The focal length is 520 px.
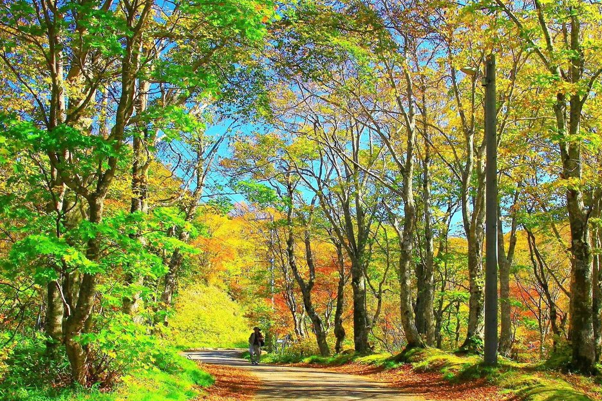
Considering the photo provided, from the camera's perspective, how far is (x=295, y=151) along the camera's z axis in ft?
71.7

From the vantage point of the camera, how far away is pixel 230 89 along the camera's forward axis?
10747 millimetres

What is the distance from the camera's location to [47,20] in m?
7.00

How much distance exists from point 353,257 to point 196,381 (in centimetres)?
1090

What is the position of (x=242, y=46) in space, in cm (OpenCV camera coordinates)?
(-113, -298, 1010)

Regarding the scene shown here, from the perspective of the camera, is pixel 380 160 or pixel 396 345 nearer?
pixel 380 160

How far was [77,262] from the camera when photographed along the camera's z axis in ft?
21.0

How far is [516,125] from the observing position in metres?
17.1

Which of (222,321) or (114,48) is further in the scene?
(222,321)

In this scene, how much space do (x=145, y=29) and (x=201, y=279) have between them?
31.7m

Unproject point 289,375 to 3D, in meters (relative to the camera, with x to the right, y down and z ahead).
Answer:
(-0.39, 6.01, 17.53)

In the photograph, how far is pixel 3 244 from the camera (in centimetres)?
1444

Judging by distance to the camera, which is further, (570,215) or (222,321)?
(222,321)

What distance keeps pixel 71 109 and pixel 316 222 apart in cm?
1829

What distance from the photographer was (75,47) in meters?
7.59

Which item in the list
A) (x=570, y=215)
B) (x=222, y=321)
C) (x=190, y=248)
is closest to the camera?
(x=190, y=248)

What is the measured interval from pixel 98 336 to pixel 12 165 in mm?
2646

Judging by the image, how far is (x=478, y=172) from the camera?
16294 millimetres

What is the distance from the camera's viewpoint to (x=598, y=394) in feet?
31.4

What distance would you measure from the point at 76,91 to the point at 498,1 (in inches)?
308

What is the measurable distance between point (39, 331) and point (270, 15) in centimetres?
749

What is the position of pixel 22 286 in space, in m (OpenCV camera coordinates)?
(-4.62, 1.42, 8.59)

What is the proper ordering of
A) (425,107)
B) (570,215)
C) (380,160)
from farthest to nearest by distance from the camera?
(380,160)
(425,107)
(570,215)
